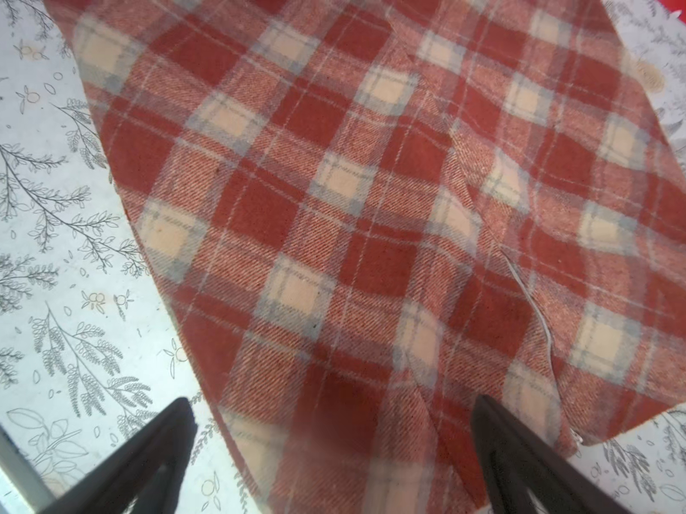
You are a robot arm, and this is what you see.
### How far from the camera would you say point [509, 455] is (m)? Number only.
0.078

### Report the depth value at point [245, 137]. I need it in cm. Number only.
20.7

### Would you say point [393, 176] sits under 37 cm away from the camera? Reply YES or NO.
YES.

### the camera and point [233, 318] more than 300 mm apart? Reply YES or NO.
NO.

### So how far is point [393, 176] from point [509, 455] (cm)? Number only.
17.8

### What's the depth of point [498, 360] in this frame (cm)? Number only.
19.9

